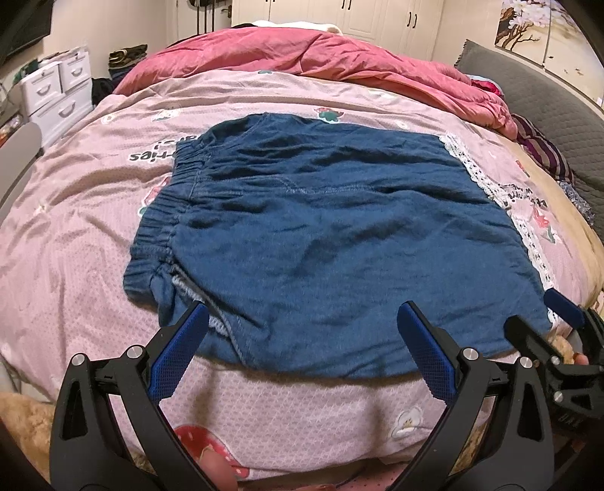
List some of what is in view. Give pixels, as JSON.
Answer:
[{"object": "pink bedspread", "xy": [75, 234]}]

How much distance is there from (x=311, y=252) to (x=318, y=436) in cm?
12.8

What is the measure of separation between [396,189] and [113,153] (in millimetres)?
391

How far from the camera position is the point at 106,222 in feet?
0.567

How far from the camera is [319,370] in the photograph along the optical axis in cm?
12.0

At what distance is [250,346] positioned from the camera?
11.8 centimetres

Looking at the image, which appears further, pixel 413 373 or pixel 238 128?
pixel 238 128

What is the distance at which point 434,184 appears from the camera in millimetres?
245

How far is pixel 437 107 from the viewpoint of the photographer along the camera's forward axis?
66.3 cm

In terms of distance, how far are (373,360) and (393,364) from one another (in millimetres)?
15

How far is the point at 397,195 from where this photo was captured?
21.7 cm

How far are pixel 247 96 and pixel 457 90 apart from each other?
0.919 meters

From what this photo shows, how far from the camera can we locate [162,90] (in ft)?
1.193

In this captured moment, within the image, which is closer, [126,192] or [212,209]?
[212,209]

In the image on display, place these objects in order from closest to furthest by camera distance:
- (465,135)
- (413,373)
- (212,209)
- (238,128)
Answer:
(413,373), (212,209), (238,128), (465,135)

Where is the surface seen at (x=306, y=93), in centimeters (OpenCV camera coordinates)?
(1.1, -32.8, 44.5)

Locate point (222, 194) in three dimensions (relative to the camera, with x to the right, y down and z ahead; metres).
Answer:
(-0.069, -0.041, 0.194)

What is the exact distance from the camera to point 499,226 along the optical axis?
0.759ft
